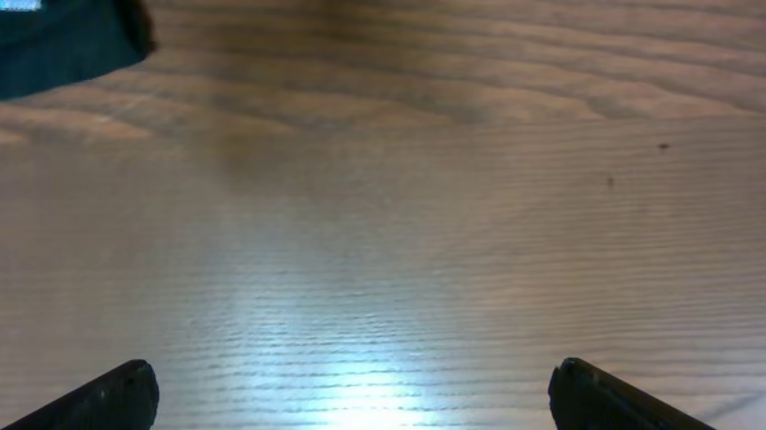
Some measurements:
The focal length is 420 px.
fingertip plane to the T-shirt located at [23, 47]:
5.4 inches
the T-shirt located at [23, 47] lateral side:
left
